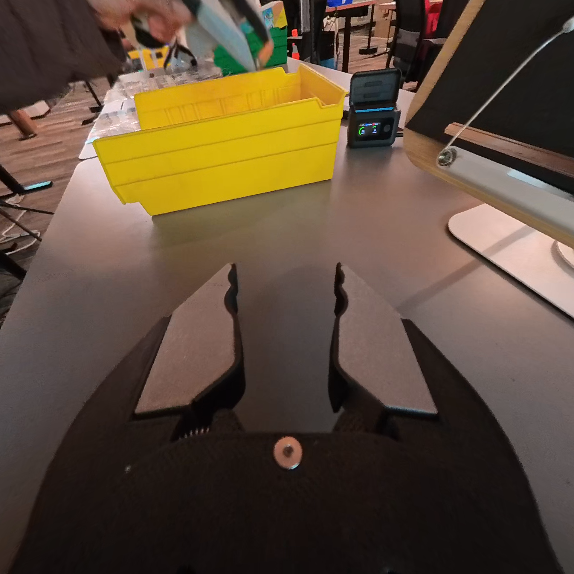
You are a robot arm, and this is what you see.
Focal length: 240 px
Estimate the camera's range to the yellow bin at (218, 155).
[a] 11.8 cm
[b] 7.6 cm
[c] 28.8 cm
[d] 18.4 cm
[c]
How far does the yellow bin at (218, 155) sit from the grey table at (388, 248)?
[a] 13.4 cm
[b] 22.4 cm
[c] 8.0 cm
[b]
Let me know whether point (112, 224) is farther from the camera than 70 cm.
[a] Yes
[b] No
[b]
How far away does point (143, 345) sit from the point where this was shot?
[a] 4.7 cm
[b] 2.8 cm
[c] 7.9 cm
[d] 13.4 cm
[c]
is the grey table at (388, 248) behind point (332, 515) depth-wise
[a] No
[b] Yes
[b]
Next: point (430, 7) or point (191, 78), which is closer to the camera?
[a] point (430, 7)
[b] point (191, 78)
[b]
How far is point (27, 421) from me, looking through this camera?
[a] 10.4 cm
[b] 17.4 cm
[b]
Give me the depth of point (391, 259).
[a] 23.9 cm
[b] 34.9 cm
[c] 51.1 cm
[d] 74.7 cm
[a]
